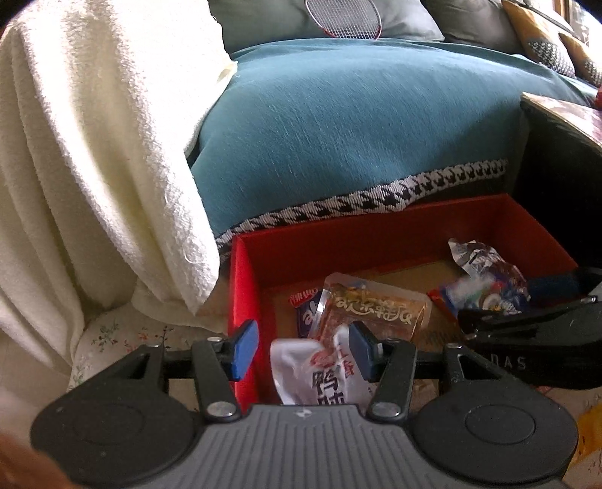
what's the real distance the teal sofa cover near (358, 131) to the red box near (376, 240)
9.6 centimeters.
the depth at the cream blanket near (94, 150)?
13.1 centimeters.
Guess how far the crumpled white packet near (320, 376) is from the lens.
15.9 centimeters.
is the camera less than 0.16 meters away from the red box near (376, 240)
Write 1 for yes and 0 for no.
0
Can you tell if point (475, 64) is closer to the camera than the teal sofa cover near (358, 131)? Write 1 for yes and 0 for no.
0
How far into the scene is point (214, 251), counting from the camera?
18.4 centimeters.
